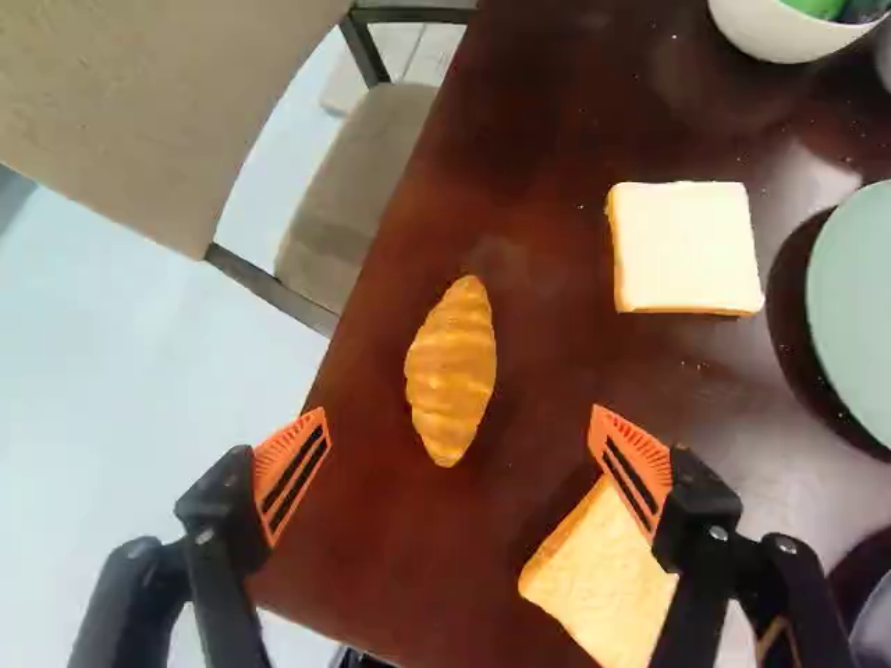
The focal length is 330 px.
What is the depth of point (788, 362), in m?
0.27
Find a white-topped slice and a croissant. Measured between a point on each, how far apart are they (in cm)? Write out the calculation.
White-topped slice: at (682, 249), depth: about 26.9 cm
Croissant: at (453, 370), depth: about 22.8 cm
Difference across the image: about 21.0 cm
Depth difference = 26.9 - 22.8 = 4.1 cm
Distance = sqrt(difference across the image^2 + depth difference^2) = sqrt(21.0^2 + 4.1^2) = 21.4 cm
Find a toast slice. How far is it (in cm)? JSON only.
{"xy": [613, 576], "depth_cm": 23.2}
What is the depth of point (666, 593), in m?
0.23
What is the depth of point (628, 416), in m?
0.27
